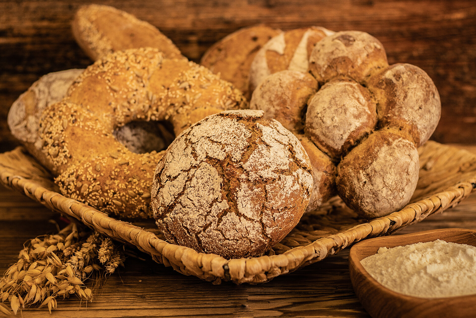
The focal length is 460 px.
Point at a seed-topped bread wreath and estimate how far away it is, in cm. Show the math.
Location: (118, 107)
Opposite edges: (55, 180), (198, 65)
Size in the image = √((198 - 55)² + (180 - 65)²) = 184 px
Actual size ≈ 22.4 cm
Depth = focal length · actual size / size in the image = 460 · 22.4 / 184 = 56.0 cm
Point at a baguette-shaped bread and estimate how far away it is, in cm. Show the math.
Location: (116, 33)
Opposite edges: (72, 23), (178, 49)
Size in the image = √((178 - 72)² + (49 - 23)²) = 109 px
Actual size ≈ 16.2 cm
Depth = focal length · actual size / size in the image = 460 · 16.2 / 109 = 68.4 cm
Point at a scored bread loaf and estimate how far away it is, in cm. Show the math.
Location: (285, 53)
Opposite edges: (249, 76), (325, 28)
Size in the image = √((325 - 249)² + (76 - 28)²) = 90 px
Actual size ≈ 11.8 cm
Depth = focal length · actual size / size in the image = 460 · 11.8 / 90 = 60.3 cm
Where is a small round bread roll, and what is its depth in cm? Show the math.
Location: (232, 185)
Opposite edges: (155, 217), (306, 155)
Size in the image = √((306 - 155)² + (217 - 155)²) = 163 px
Actual size ≈ 15.7 cm
Depth = focal length · actual size / size in the image = 460 · 15.7 / 163 = 44.3 cm
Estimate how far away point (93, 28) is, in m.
0.679
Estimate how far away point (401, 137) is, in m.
0.497
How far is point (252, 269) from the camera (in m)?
0.406
